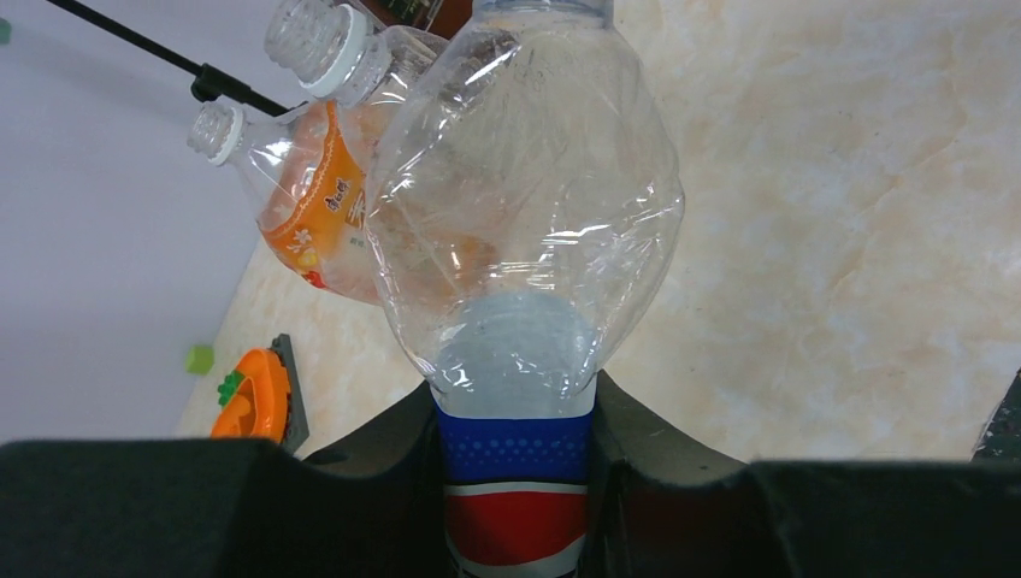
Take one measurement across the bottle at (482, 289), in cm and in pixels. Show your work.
True span ≈ 5.2 cm
Endpoints: (381, 289), (657, 289)
Span in the image = 657 − 381 = 276 px
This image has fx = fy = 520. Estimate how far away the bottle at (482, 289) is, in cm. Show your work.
Depth = focal length × true span ÷ span in the image = 520 × 5.2 ÷ 276 = 9.8 cm
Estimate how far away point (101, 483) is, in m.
0.032
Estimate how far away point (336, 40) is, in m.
0.162
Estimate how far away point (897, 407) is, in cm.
20.4
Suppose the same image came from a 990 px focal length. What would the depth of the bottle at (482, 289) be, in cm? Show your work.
Depth = focal length × true span ÷ span in the image = 990 × 5.2 ÷ 276 = 18.7 cm
